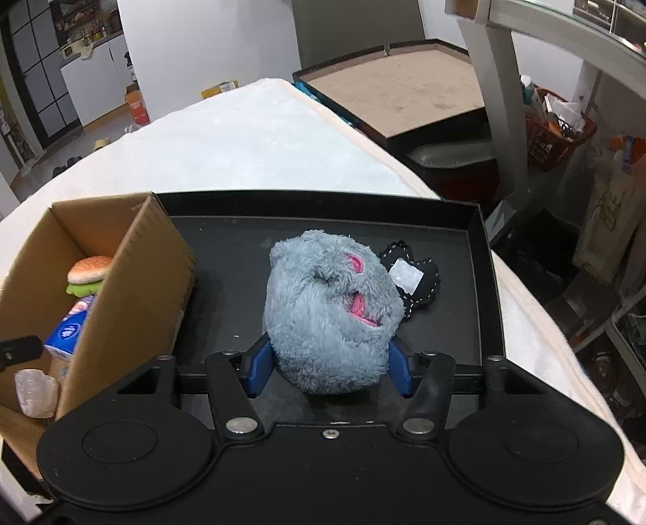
Point to an orange basket. Not visible? Then just say none.
[561, 129]
Less than 8 centimetres between the lens and the fluffy grey plush toy? Not visible? Then just say none.
no
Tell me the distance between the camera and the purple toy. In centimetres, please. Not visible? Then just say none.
none
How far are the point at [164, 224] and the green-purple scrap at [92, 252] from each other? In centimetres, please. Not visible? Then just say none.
none
